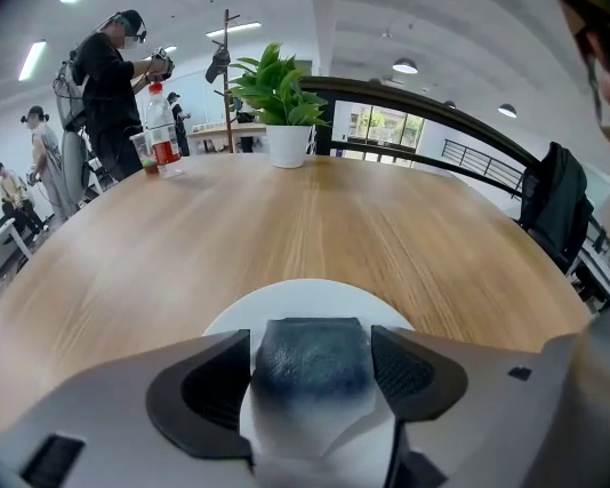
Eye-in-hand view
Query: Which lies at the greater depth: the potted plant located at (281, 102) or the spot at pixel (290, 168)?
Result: The spot at pixel (290, 168).
